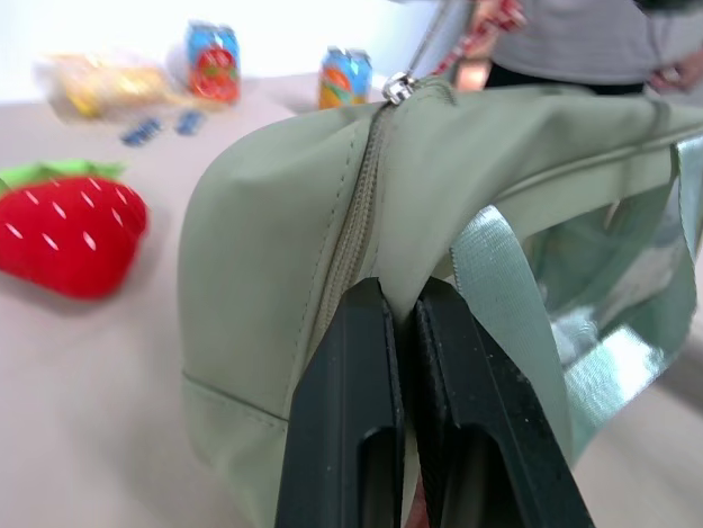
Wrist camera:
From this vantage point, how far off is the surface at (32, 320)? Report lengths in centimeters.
24.8 cm
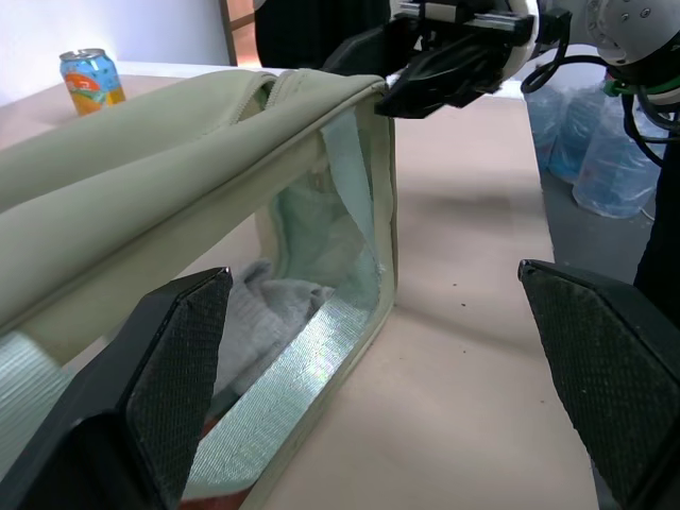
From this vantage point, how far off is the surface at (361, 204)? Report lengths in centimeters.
21.7 cm
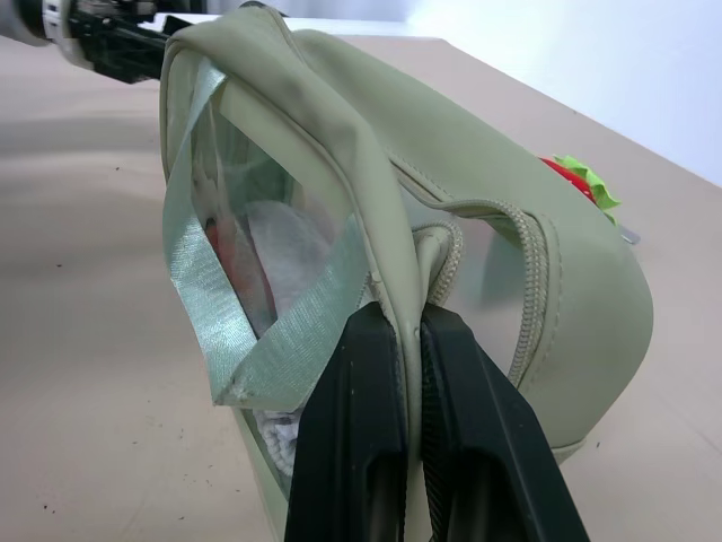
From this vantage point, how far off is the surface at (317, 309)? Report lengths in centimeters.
11.7 cm
